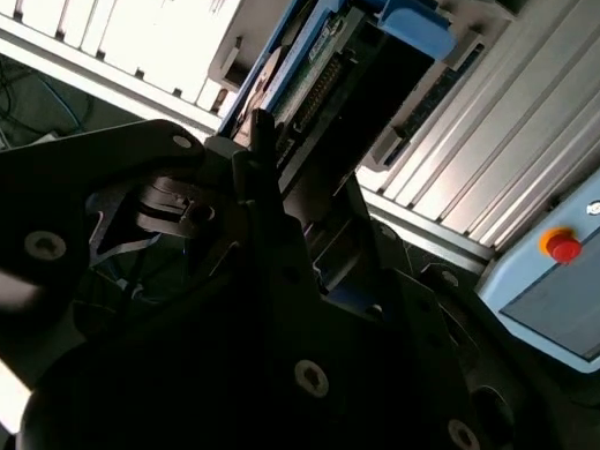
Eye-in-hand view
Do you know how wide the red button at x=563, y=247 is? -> 2.9 centimeters.
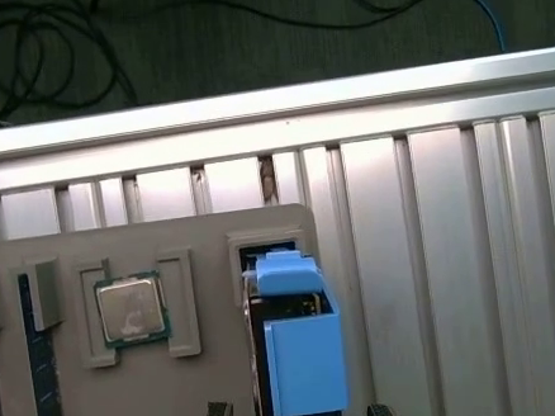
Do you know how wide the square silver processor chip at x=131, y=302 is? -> 3.4 centimeters.
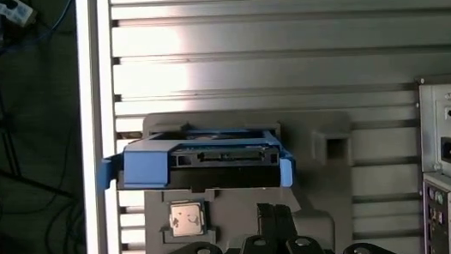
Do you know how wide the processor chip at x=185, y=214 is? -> 3.4 centimeters.
